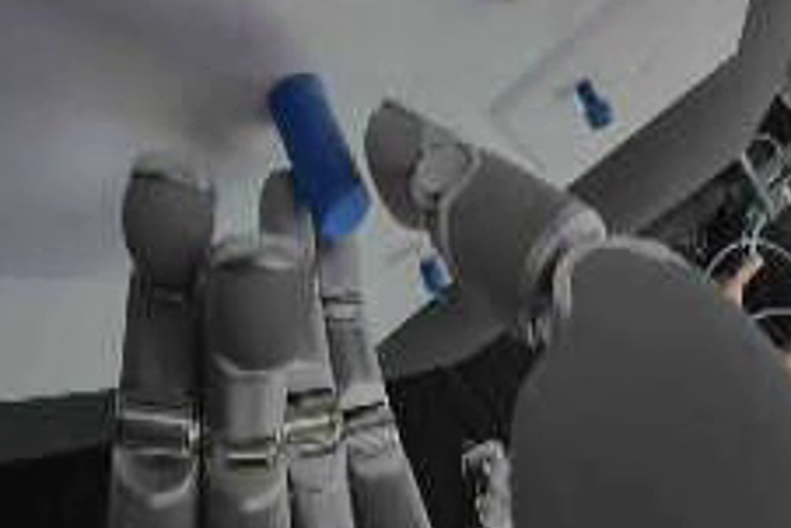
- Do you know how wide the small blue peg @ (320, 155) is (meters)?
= 0.017
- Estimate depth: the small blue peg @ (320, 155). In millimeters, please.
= 116
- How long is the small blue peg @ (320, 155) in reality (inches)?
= 1.7
